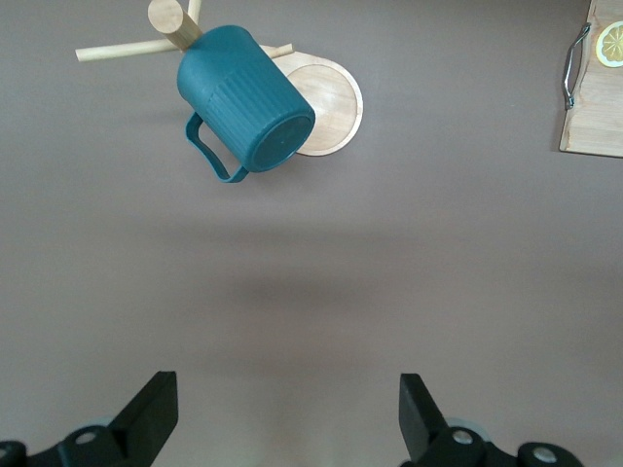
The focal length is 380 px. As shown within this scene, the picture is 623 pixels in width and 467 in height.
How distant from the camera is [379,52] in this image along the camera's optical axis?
539 millimetres

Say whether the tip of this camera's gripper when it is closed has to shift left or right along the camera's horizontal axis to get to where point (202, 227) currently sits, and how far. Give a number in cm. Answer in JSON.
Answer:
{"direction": "left", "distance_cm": 16.3}

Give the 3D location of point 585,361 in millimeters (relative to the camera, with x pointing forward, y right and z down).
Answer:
(658, 477, 218)

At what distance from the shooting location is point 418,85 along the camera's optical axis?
55.1 centimetres

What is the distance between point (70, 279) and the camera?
1.964 feet

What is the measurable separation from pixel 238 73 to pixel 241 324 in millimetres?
434

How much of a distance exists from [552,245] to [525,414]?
0.316 meters

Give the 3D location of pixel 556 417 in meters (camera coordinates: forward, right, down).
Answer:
(0.681, 0.440, 0.329)

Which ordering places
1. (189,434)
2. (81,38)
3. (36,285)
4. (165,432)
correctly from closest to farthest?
(165,432), (81,38), (36,285), (189,434)

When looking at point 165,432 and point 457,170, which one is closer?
point 165,432

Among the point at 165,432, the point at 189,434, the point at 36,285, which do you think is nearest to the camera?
the point at 165,432

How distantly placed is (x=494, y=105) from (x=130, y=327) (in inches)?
26.47

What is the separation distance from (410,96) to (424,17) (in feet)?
0.355

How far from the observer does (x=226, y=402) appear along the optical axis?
65.5cm

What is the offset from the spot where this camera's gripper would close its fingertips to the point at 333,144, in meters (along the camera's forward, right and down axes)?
(0.394, 0.038, -0.200)

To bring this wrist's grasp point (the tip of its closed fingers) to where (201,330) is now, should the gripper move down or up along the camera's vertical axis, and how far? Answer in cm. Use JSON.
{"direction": "down", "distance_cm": 9.2}

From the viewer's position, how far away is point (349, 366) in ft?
2.122

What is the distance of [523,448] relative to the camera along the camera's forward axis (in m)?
0.098

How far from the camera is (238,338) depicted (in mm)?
630

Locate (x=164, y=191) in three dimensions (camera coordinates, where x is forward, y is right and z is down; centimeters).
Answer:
(57.3, -22.9, -7.1)

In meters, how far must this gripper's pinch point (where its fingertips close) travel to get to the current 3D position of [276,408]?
0.553

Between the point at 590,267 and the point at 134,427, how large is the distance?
0.721 metres

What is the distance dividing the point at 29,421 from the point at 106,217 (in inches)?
15.67

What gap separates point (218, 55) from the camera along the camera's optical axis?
295 mm

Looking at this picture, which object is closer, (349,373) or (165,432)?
(165,432)

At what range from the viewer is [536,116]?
1.855ft

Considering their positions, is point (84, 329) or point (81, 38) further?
point (84, 329)
